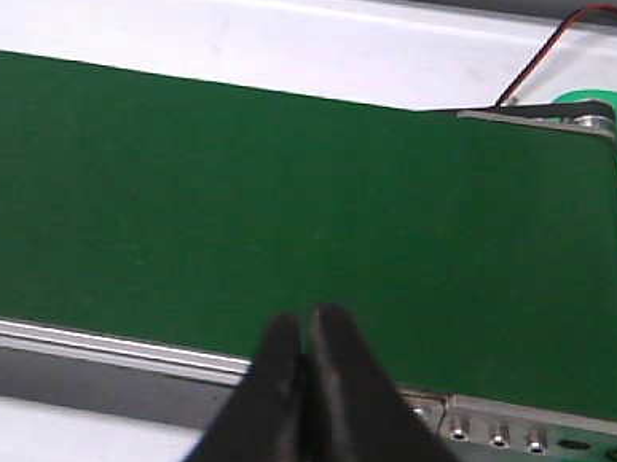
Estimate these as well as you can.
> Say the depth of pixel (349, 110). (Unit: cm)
The camera is 38.7 cm from pixel (349, 110).
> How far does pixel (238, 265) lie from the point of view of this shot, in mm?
330 mm from the camera.
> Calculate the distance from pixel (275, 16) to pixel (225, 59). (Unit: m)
About 0.056 m.
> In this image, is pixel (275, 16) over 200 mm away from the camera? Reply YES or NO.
YES
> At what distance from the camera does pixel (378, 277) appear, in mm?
330 mm, roughly.
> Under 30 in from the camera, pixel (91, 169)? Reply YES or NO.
YES
